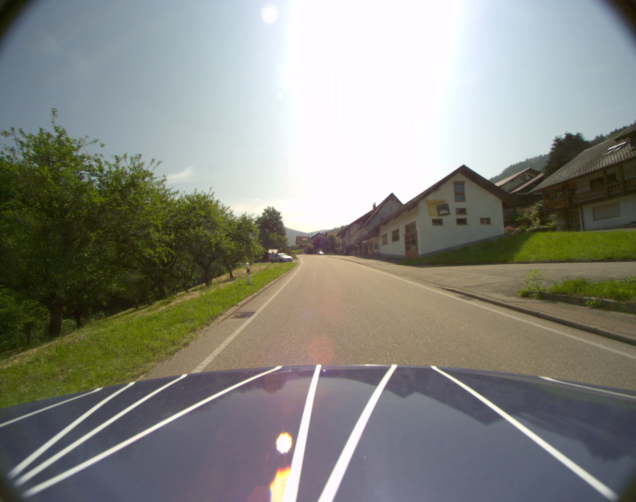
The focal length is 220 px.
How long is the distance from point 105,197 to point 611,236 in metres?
23.6

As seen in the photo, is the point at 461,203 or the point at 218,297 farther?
the point at 461,203

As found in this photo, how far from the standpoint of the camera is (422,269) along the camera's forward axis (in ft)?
52.2

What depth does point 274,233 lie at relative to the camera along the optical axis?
255 feet

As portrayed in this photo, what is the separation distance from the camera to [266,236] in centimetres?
7657

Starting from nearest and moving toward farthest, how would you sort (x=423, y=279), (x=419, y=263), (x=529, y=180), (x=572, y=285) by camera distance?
1. (x=572, y=285)
2. (x=423, y=279)
3. (x=419, y=263)
4. (x=529, y=180)

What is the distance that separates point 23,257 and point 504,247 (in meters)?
24.5

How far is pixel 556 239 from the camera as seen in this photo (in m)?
14.9

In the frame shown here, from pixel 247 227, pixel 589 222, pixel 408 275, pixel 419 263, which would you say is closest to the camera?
pixel 408 275

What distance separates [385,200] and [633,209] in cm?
3280

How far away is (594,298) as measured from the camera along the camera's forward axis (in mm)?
5240

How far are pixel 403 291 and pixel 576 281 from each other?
505cm

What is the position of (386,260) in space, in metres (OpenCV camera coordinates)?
(7.84, 0.86, 25.93)

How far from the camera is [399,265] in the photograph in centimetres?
2035

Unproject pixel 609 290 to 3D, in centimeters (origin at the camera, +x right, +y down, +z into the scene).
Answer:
(670, 86, 516)

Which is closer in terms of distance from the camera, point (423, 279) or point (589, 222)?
point (423, 279)

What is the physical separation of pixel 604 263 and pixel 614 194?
17.1 metres

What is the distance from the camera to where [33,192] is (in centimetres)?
591

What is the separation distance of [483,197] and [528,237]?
625 cm

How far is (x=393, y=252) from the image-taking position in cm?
2895

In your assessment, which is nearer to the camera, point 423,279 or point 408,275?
point 423,279

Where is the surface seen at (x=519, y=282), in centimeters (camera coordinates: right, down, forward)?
(733, 105, 817)

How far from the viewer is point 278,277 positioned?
545 inches
